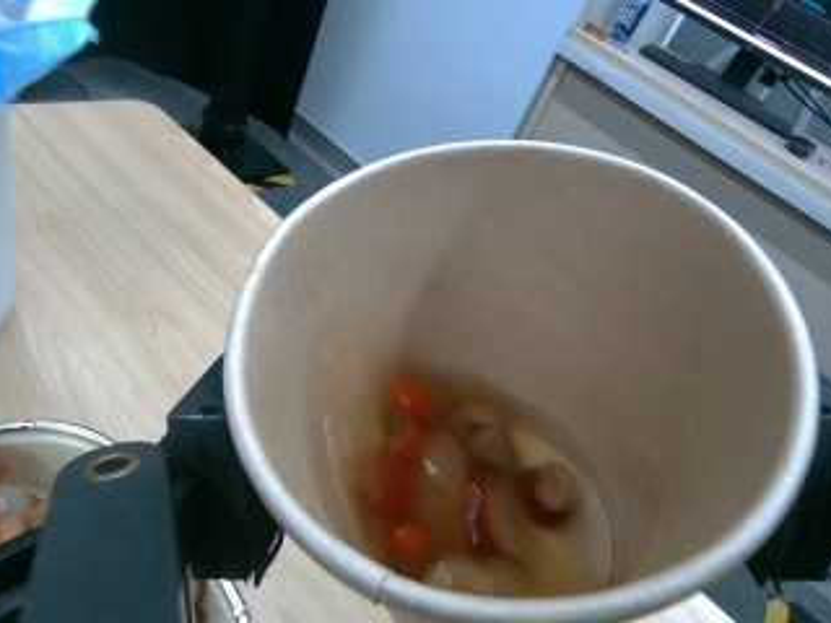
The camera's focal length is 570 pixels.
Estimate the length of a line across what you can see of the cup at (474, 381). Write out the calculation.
True span ≈ 7.1 cm
Endpoints: (227, 381), (816, 381)
Apparent span = 816 − 227 = 589 px
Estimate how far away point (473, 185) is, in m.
0.10
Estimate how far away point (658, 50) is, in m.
1.47
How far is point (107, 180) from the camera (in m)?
0.51
